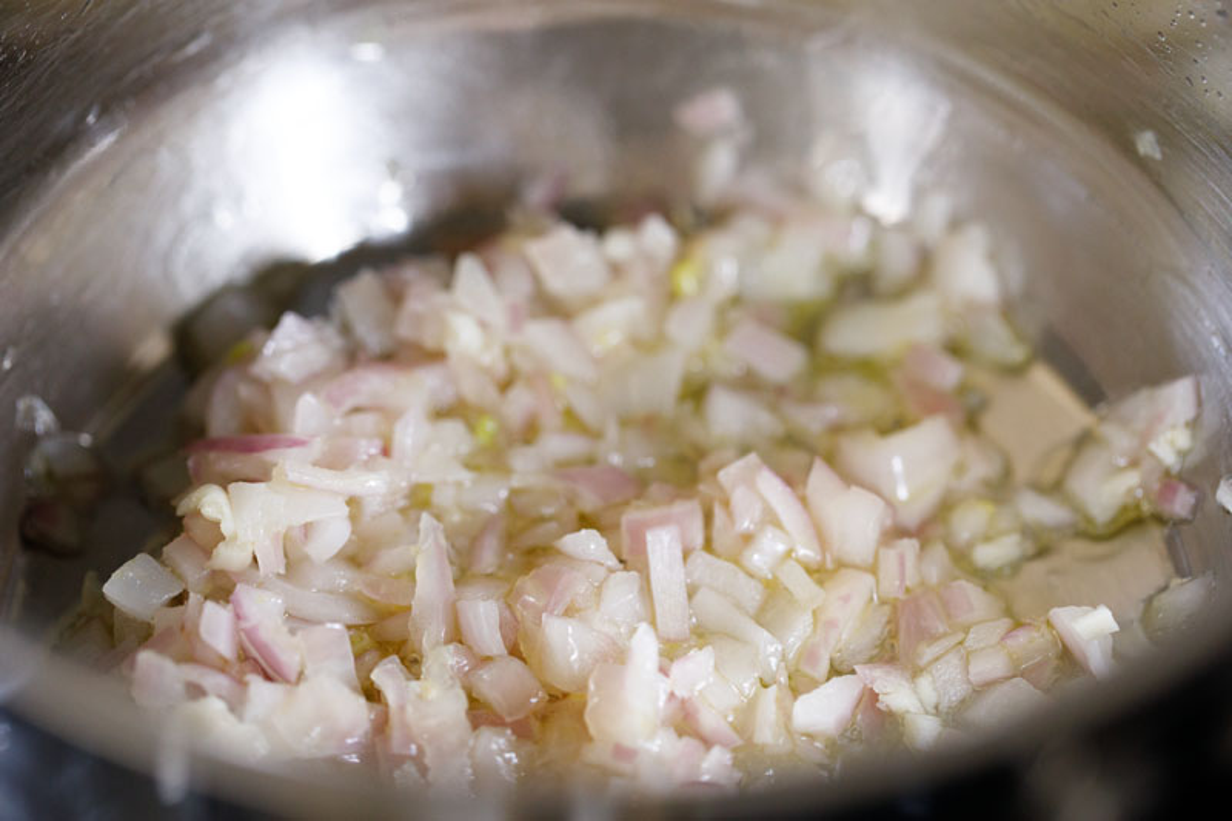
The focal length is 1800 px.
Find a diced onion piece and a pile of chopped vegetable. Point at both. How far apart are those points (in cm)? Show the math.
Diced onion piece: at (433, 587), depth ≈ 18.8 cm
Pile of chopped vegetable: at (629, 512), depth ≈ 19.7 cm
Gap in the image plane ≈ 2.2 cm
Depth gap = 19.7 - 18.8 = 0.9 cm
Total distance = sqrt(gap in the image plane^2 + depth gap^2) = sqrt(2.2^2 + 0.9^2) = 2.4 cm
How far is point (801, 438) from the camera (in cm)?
21.6
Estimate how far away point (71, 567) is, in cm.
20.1
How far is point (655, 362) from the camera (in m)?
0.220
